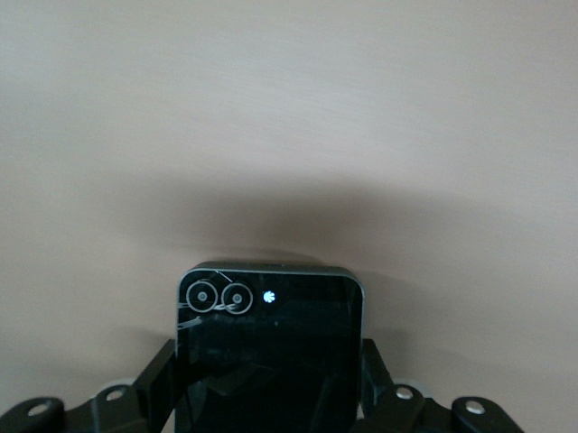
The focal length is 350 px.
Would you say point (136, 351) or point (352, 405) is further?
point (136, 351)

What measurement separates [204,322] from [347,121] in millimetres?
97

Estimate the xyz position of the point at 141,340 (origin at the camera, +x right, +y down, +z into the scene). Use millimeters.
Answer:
(-73, 58, 168)

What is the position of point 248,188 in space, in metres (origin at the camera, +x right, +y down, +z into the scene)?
(-0.019, -0.014, 0.152)

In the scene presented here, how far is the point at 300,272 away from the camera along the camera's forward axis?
13.1 centimetres

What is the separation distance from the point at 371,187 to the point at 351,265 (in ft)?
0.12

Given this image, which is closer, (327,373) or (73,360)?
(327,373)

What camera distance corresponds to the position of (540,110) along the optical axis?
138 millimetres

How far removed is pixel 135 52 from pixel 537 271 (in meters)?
0.19

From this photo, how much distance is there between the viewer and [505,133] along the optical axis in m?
0.14

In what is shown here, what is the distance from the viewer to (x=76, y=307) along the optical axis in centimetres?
16.7

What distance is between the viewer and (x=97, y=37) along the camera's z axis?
145mm

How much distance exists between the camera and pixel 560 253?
0.15m

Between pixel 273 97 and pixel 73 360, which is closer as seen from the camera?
pixel 273 97

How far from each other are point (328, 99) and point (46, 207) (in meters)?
0.14

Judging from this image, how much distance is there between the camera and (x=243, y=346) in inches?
5.14

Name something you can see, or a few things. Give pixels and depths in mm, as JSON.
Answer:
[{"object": "black phone", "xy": [271, 347], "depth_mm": 131}]

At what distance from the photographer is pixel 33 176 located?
15.8 centimetres
